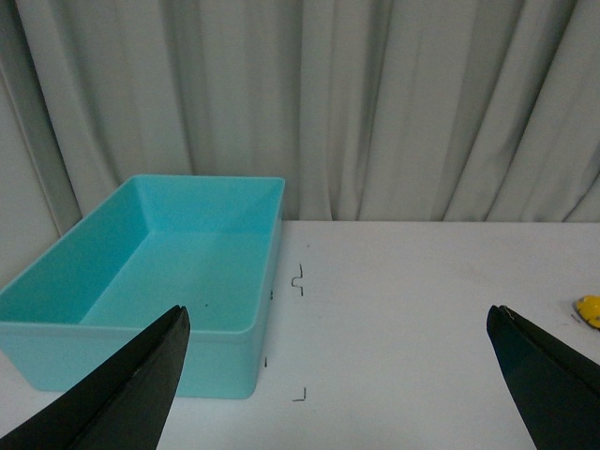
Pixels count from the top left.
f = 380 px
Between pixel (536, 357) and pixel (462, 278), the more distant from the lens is pixel (462, 278).
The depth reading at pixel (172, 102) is 50.2 centimetres.
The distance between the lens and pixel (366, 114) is 54.1 centimetres.
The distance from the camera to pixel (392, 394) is 37.7 centimetres.
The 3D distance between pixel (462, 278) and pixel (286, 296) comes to 26.1 centimetres.
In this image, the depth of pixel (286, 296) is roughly 49.3 centimetres.
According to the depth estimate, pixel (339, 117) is 52.5 centimetres from the camera.
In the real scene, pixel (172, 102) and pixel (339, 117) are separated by 22.9 centimetres, point to point.
